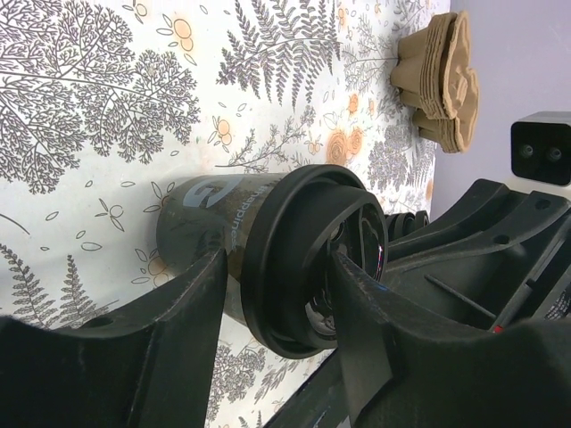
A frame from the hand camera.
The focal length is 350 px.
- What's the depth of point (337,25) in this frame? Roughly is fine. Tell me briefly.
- 31 centimeters.
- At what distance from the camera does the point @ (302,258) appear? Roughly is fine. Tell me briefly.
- 13 centimeters or so.
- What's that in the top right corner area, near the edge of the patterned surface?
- It looks like stacks of tan, cup-like objects with ridged sides.
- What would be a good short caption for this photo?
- Gripper reaching for a black-rimmed container
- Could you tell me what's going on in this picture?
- Dark gripper fingers are reaching toward a rounded container with a thick black rim, which sits tilted on a white surface printed with ferns and leafy sprigs. Some tan, stacked objects lie near the edge of that surface, with a plain pale area beyond.
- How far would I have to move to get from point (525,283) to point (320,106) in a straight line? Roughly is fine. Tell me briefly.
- Best guess: 21 centimeters.
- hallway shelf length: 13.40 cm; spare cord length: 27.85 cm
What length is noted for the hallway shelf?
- The hallway shelf's length is noted as 13.40 cm.
